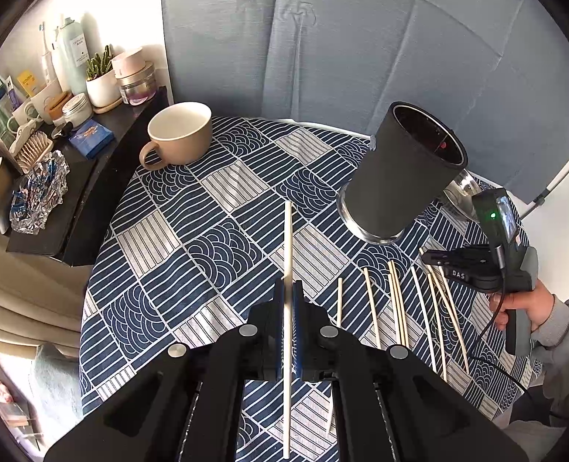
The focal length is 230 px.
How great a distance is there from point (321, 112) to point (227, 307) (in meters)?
0.369

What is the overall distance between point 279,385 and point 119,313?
0.680ft

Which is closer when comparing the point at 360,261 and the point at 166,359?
the point at 166,359

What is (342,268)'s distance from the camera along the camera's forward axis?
28.4 cm

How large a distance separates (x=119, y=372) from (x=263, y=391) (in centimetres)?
17.3

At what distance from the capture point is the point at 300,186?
339 millimetres

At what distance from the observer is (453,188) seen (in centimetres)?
40.0

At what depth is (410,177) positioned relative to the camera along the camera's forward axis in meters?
0.204

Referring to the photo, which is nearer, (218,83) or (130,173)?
(130,173)

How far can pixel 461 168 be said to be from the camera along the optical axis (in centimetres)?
17.9

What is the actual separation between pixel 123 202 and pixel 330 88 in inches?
15.24

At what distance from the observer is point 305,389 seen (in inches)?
8.13

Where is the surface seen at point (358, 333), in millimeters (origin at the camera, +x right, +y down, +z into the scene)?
(89, 123, 244)

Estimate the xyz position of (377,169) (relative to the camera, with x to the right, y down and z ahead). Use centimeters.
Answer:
(10.4, -6.8, 23.3)

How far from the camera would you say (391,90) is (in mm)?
318

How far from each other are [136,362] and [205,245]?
0.174m

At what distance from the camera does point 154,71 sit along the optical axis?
0.279 m

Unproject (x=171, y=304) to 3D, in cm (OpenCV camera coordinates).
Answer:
(-13.1, 8.5, 23.0)

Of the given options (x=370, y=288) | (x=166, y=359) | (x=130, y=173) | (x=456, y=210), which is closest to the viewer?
(x=166, y=359)

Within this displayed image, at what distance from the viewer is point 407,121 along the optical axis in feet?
0.759

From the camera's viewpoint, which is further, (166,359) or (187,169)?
(187,169)

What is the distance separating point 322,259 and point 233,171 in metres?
0.185

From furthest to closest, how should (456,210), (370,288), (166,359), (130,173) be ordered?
(456,210), (130,173), (370,288), (166,359)
